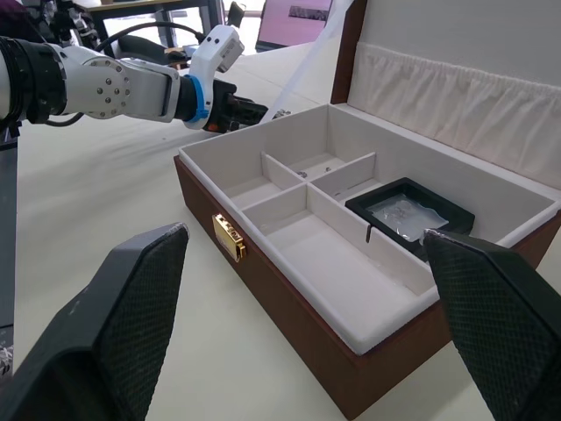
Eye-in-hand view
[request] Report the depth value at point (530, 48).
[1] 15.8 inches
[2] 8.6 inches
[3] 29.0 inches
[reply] [2] 8.6 inches
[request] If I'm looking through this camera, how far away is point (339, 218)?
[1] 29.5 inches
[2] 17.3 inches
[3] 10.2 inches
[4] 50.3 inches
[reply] [3] 10.2 inches
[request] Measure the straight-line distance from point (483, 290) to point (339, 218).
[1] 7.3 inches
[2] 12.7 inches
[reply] [1] 7.3 inches
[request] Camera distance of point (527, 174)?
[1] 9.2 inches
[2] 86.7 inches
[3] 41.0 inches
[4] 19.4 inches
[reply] [1] 9.2 inches
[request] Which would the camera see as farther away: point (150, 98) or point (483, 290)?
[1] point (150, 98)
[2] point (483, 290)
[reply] [1] point (150, 98)
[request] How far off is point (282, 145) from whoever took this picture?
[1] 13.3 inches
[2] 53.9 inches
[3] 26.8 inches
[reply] [1] 13.3 inches
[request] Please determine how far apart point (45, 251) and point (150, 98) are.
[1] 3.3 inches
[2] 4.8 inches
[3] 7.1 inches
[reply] [3] 7.1 inches
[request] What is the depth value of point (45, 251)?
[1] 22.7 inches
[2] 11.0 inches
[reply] [2] 11.0 inches
